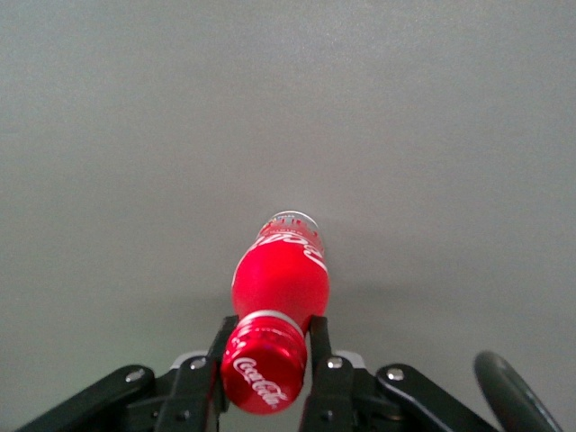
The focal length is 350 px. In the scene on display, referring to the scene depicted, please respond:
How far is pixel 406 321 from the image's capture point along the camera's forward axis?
297mm

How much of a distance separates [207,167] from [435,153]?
18.6 centimetres

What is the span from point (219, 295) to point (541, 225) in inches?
10.80

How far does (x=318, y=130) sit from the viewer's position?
0.28 m

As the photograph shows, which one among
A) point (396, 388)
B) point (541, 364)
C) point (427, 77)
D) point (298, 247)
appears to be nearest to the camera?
point (396, 388)

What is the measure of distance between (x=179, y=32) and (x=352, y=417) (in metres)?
0.30

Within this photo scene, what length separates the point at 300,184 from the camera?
28.8cm

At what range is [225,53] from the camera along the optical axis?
27.7 cm

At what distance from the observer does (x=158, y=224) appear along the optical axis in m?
0.30

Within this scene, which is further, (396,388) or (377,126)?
(377,126)

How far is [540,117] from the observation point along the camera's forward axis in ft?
0.86

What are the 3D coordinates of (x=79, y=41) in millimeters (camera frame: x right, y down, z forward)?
(-177, -145, 285)

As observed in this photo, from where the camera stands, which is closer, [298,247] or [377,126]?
[298,247]

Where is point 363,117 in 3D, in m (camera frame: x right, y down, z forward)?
(0.056, -0.079, 0.276)

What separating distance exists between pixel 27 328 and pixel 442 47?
44.7 cm

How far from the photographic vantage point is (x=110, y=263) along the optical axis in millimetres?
315

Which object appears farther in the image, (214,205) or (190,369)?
(214,205)

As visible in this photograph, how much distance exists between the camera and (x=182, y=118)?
0.947 feet

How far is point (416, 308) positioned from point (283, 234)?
17.4 cm

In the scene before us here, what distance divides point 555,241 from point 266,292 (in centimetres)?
26.3

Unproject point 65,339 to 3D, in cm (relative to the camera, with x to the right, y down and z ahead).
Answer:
(-21.9, 11.9, 33.1)

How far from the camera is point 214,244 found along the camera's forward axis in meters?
0.30

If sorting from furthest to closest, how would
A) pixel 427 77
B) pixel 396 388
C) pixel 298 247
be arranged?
1. pixel 427 77
2. pixel 298 247
3. pixel 396 388
